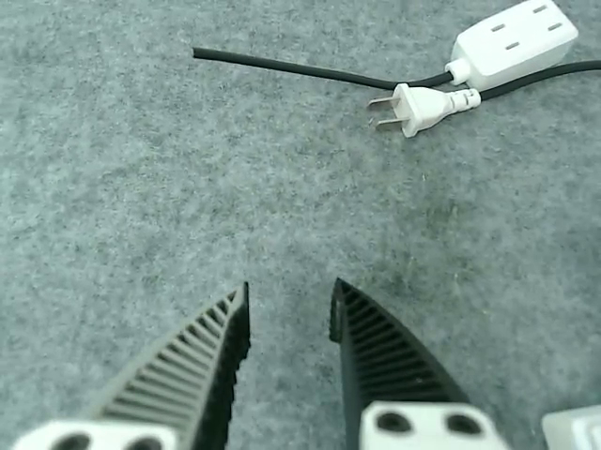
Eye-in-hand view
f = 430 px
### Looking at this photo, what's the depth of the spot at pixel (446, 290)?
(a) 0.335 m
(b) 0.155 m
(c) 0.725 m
(b) 0.155 m

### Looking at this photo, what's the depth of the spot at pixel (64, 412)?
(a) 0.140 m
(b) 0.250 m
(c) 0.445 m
(a) 0.140 m

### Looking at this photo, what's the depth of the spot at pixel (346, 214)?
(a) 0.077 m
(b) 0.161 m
(b) 0.161 m

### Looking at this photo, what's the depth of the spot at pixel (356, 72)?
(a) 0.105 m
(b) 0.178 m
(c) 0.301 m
(b) 0.178 m

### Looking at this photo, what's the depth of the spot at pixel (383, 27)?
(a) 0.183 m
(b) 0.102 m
(a) 0.183 m

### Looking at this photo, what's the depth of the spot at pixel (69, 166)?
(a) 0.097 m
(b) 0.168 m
(b) 0.168 m

